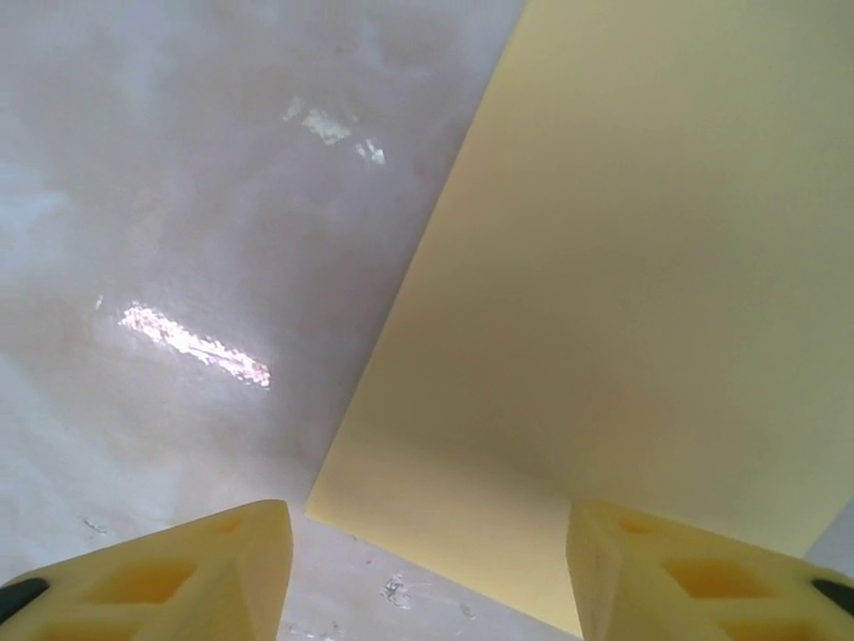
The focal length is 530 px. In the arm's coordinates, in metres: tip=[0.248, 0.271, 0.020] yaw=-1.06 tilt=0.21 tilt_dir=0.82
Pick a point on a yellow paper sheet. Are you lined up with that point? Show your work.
Yellow paper sheet: pixel (621, 323)
Where the gripper would land: (434, 484)
Error right in the image ≈ 0.034 m
Error up in the image ≈ 0.035 m
Image right, in the arm's axes = (cos(yaw), sin(yaw)) = (cos(-1.06), sin(-1.06)) = (0.489, -0.872)
Image up, in the arm's axes = (-sin(yaw), cos(yaw)) = (0.872, 0.489)
Move = error right * image right + error up * image up = 0.034 * (0.489, -0.872) + 0.035 * (0.872, 0.489) = (0.047, -0.013) m
Target = tip + move = (0.248, 0.271) + (0.047, -0.013) = (0.295, 0.258) m
Distance to move = sqrt(0.047^2 + (-0.013)^2) = 0.049 m
Lined up (within 0.02 m)? 0.049 >= 0.02, so no
